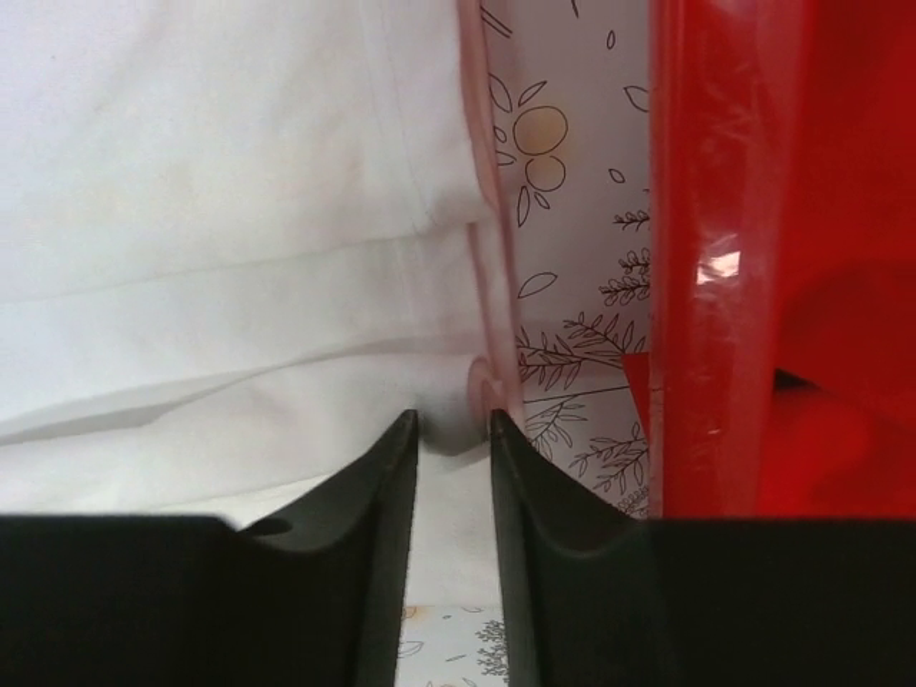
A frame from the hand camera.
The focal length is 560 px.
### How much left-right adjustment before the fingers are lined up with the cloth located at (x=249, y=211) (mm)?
54 millimetres left, roughly.

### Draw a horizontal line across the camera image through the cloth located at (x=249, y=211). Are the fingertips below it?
Yes.

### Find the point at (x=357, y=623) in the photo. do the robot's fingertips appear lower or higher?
The robot's fingertips are higher in the photo.

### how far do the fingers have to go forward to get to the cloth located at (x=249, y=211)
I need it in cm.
The cloth located at (x=249, y=211): 4.1 centimetres.

